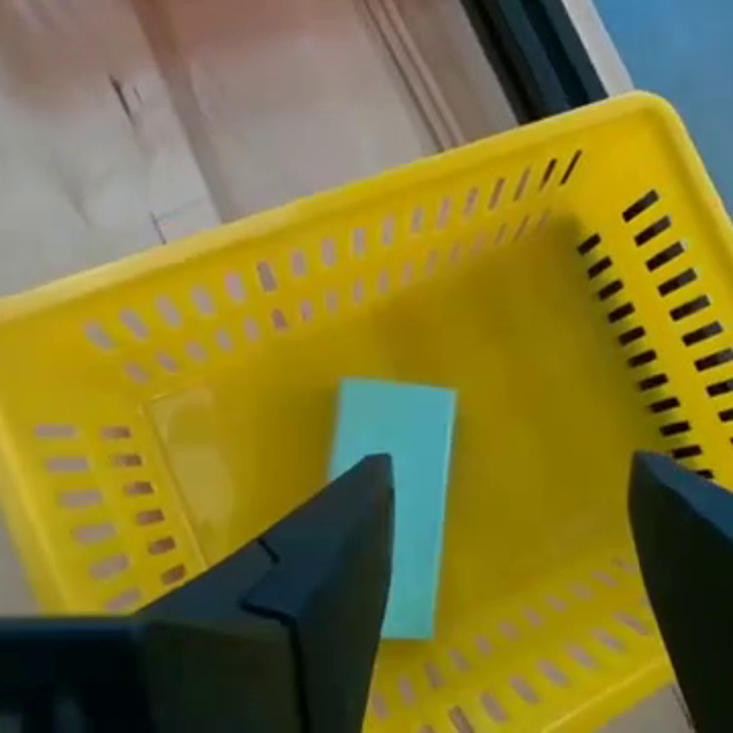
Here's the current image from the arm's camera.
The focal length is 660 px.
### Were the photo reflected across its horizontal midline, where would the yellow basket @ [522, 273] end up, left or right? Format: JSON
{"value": "right"}

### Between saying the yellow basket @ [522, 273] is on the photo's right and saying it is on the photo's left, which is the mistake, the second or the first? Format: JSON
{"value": "the second"}

